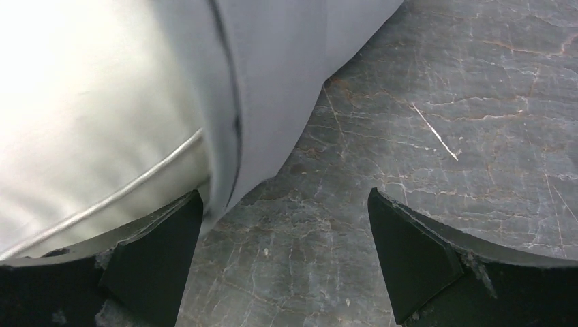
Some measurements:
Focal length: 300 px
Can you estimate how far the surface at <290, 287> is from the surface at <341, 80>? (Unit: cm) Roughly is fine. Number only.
20
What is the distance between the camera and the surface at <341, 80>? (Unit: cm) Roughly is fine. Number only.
30
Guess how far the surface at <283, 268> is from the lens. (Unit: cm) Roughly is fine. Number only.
23
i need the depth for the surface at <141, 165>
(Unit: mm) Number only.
117
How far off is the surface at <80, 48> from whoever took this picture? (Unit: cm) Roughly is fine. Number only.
10
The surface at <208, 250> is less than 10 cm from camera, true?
No.
